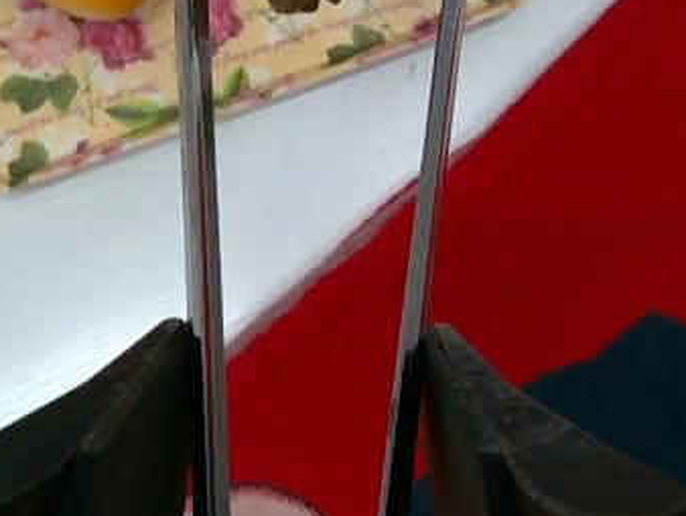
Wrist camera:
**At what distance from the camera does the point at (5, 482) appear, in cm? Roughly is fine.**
About 7 cm from the camera.

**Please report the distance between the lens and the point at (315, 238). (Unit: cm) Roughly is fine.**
38 cm from the camera.

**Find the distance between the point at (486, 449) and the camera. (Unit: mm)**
About 84 mm.

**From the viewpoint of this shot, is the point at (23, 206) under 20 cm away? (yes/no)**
no

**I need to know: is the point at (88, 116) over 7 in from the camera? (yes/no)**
yes

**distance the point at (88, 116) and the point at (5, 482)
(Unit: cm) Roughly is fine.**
Around 33 cm, point to point.

